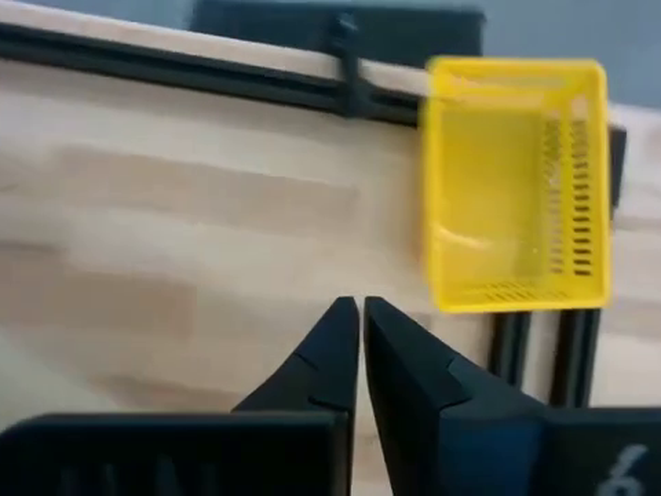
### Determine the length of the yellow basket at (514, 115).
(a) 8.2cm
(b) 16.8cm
b

